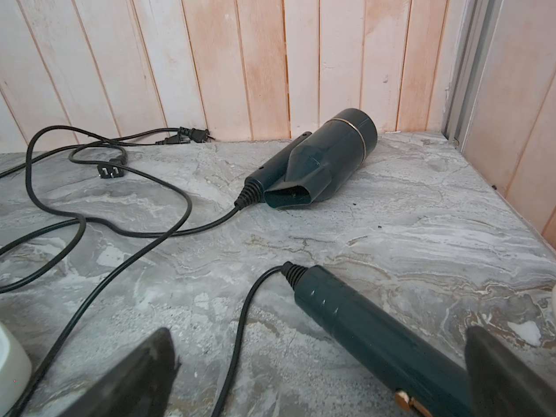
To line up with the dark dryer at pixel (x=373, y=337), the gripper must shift right.
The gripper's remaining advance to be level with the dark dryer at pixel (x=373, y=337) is 7 cm.
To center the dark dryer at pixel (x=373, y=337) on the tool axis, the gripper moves 3 cm to the right and 9 cm down.
